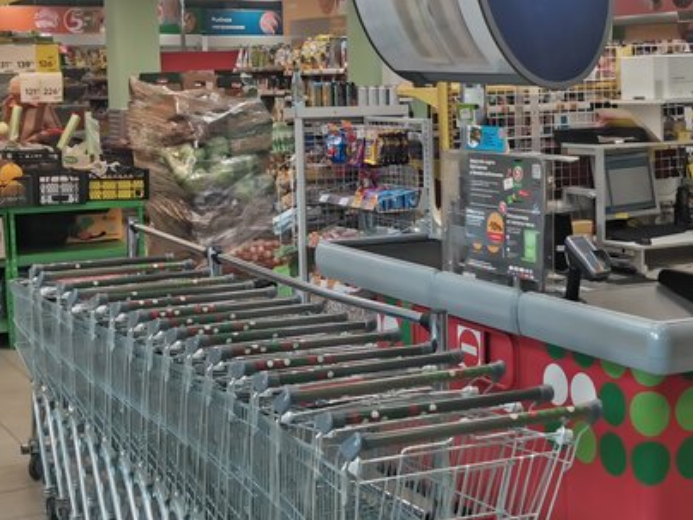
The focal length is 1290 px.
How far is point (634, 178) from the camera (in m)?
6.574
